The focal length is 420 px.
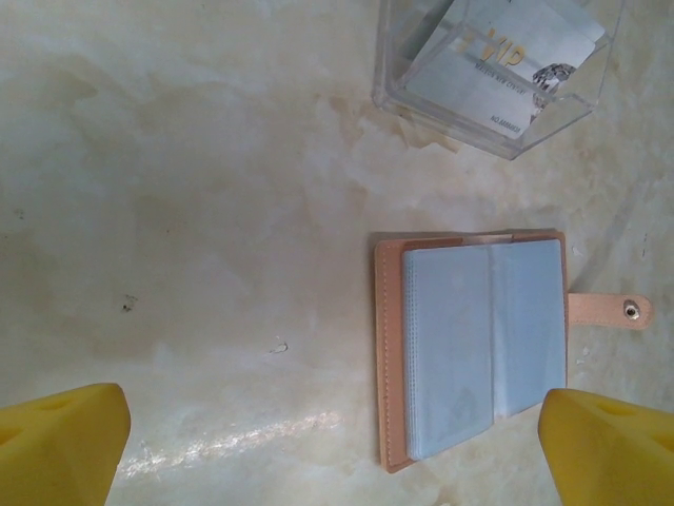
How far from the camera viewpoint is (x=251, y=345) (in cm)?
15.3

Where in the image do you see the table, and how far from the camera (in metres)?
(190, 190), 0.140 metres

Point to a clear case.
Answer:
(442,129)

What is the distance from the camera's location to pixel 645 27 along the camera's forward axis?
13.52 inches

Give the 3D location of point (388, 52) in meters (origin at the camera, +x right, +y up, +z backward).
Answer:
(0.026, 0.093, -0.188)

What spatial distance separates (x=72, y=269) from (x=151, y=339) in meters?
0.032

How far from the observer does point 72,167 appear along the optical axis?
121mm

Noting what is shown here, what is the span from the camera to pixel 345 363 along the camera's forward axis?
17.7 centimetres

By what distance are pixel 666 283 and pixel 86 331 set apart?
0.460 meters

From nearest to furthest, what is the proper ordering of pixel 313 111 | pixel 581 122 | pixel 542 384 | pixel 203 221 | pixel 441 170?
pixel 203 221 → pixel 313 111 → pixel 441 170 → pixel 542 384 → pixel 581 122

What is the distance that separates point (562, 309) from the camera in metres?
0.261

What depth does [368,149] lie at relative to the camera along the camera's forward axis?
7.18 inches

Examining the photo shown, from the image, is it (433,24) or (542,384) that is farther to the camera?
(542,384)

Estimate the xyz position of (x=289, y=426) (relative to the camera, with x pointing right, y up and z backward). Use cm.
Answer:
(-1.6, -6.7, -16.2)

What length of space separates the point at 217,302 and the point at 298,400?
0.172 feet

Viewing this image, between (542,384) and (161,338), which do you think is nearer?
(161,338)

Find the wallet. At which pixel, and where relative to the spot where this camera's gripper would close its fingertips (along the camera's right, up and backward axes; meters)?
(478, 348), offset (0.074, -0.012, -0.115)

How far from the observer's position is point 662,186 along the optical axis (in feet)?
1.213

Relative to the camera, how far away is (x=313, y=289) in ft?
0.551

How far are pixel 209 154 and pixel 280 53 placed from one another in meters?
0.051
